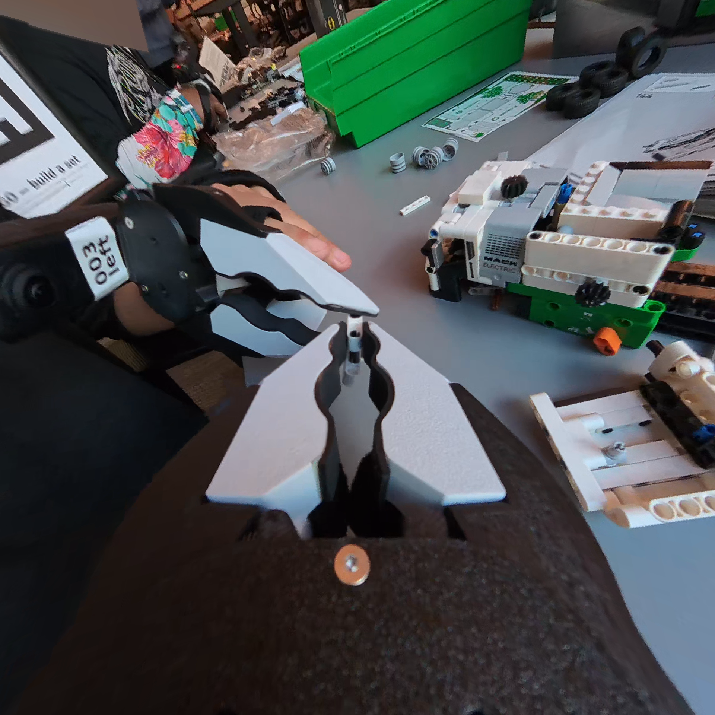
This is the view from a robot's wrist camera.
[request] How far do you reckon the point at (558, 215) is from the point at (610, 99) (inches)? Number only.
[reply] 10.4
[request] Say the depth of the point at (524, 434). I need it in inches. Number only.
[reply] 6.3
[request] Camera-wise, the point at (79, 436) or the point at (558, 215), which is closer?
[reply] point at (558, 215)
